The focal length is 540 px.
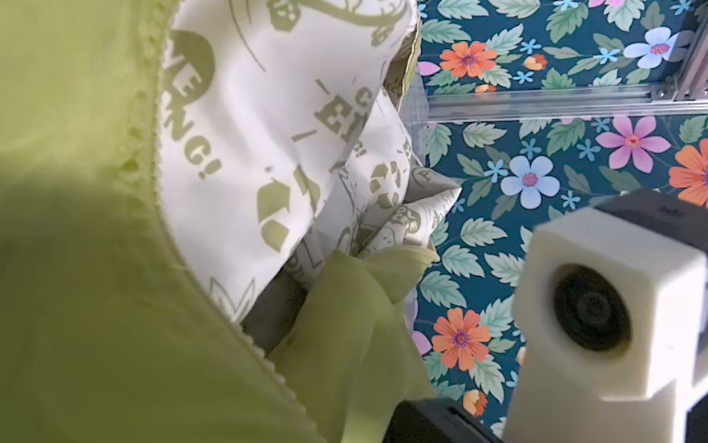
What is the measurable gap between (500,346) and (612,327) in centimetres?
72.6

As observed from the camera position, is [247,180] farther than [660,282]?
Yes

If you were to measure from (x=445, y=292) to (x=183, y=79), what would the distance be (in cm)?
75.4

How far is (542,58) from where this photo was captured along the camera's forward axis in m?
0.797

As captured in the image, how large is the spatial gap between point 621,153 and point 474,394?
41.4 cm

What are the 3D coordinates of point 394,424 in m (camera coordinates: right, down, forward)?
(0.012, 0.056, 0.159)

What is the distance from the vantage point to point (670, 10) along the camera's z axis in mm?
679

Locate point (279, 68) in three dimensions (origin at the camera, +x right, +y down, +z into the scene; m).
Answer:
(-0.022, -0.042, 0.156)

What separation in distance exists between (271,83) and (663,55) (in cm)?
78.6

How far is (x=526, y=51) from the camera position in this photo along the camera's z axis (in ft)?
2.580

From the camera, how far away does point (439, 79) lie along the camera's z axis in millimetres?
871

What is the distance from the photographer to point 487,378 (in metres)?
0.801

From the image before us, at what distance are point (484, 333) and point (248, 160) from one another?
0.727 metres

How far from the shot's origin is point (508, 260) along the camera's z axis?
837 millimetres

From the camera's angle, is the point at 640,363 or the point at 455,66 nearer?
the point at 640,363

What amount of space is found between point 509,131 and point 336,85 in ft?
2.559

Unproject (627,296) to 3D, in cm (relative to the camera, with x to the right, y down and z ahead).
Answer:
(5.8, 1.5, 11.4)

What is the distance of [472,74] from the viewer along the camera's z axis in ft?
2.787

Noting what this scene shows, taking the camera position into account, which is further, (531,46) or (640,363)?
(531,46)

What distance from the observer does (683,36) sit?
0.719 meters

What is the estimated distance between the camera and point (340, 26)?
163 mm

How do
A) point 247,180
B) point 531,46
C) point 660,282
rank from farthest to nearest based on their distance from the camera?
point 531,46
point 247,180
point 660,282

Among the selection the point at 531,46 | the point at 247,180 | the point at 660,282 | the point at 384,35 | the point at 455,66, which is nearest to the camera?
the point at 660,282
